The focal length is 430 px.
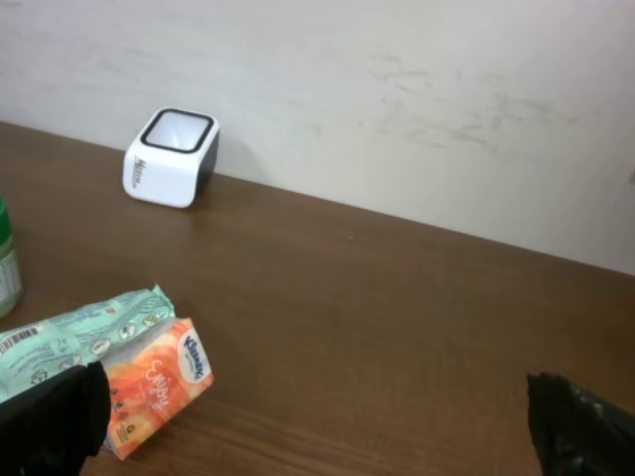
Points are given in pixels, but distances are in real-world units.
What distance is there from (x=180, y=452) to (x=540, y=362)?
0.328 metres

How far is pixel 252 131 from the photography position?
2.015ft

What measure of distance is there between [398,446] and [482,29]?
47.2cm

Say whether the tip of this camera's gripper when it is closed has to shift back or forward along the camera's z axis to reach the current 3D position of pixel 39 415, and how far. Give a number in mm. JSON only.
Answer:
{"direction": "back", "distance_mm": 20}

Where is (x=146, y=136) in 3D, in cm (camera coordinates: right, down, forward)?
(-21.2, -12.5, 52.5)

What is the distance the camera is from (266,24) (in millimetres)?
548

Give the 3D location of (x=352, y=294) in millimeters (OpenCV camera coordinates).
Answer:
(36, 57, 441)

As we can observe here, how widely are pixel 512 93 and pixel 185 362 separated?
500 millimetres

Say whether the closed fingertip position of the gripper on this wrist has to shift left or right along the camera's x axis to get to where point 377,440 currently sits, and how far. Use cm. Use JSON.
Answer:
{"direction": "right", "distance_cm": 4.3}

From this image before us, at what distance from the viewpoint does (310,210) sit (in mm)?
595

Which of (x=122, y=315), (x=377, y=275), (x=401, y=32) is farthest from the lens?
(x=401, y=32)

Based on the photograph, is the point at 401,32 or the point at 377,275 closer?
the point at 377,275

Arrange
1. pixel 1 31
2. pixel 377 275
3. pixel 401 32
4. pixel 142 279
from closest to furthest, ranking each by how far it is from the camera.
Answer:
pixel 142 279, pixel 377 275, pixel 401 32, pixel 1 31

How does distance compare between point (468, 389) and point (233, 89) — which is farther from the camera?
point (233, 89)

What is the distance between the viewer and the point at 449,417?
1.064ft

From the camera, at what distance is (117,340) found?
275 millimetres

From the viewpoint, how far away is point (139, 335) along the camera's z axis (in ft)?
0.917

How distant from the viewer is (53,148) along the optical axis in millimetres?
610

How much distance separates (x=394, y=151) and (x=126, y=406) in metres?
0.470

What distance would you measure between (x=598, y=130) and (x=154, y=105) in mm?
601

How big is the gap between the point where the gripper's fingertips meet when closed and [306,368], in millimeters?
254

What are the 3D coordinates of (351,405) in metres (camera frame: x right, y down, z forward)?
(0.025, 0.123, 0.315)

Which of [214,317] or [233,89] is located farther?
[233,89]

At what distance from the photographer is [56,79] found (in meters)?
0.624

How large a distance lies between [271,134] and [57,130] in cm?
34.6

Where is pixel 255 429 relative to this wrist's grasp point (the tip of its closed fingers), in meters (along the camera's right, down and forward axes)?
(-0.039, 0.092, 0.188)

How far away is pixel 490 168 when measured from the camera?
0.587m
